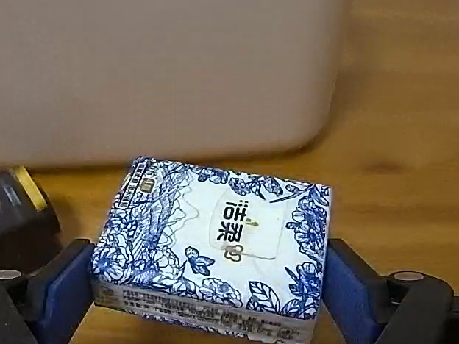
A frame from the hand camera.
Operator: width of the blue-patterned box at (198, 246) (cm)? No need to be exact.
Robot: 6 cm wide.
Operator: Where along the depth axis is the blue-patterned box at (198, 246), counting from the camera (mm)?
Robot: I'd estimate 132 mm.
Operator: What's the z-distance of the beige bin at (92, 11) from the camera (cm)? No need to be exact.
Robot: The camera is 21 cm from the beige bin at (92, 11).
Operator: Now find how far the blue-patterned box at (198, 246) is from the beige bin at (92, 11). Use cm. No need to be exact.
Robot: They're about 11 cm apart.
